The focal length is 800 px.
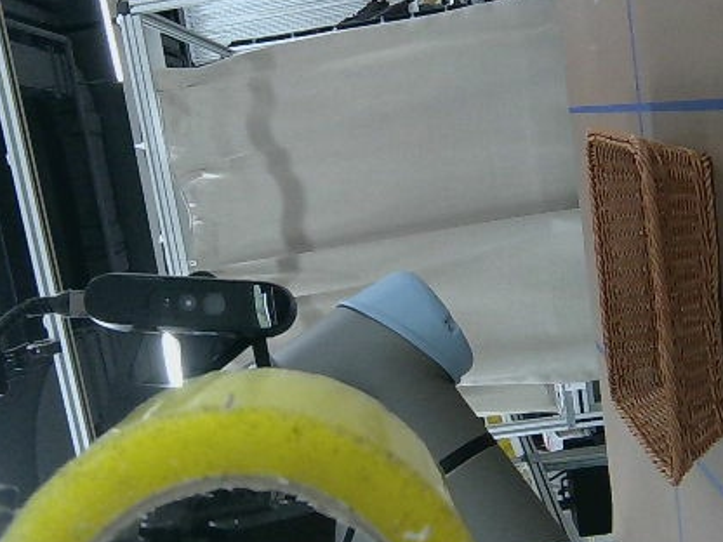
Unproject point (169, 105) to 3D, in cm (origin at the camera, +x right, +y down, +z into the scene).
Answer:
(-46.1, -39.9, 192.2)

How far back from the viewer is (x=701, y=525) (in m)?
0.901

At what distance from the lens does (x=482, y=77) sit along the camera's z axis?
1.808 meters

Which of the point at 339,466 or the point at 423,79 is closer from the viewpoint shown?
the point at 339,466

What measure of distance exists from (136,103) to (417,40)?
2.244ft

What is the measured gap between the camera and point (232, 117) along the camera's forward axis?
6.273 feet

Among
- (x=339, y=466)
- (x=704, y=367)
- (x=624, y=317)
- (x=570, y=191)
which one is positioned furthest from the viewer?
(x=570, y=191)

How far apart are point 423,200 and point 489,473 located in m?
1.454

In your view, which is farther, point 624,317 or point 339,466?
point 624,317

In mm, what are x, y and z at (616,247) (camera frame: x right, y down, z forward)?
(295, -27, 925)

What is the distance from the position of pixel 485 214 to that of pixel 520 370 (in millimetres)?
388

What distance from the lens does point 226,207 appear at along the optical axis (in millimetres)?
1949

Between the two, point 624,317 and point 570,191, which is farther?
point 570,191

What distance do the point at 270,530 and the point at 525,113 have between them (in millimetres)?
1668

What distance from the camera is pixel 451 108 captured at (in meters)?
1.830

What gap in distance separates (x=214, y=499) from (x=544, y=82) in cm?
168.9

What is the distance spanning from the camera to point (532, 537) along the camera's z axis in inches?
16.97

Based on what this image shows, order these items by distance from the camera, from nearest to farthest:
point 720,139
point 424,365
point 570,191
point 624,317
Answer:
1. point 424,365
2. point 720,139
3. point 624,317
4. point 570,191

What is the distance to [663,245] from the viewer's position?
72.5 cm

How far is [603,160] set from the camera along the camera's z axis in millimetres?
916

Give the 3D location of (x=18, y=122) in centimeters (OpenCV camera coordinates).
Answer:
(-56.5, -24.5, 132.1)

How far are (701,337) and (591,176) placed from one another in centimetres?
25.9

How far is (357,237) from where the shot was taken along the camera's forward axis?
191.3cm
